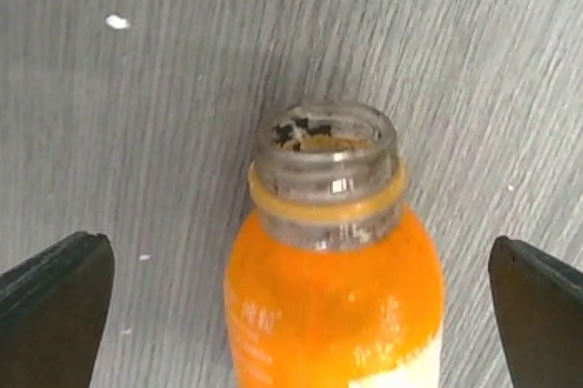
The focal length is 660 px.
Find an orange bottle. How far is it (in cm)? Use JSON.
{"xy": [338, 363], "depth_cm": 15.4}
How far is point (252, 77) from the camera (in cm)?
18.9
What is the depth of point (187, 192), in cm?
20.7
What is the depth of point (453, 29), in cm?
18.8
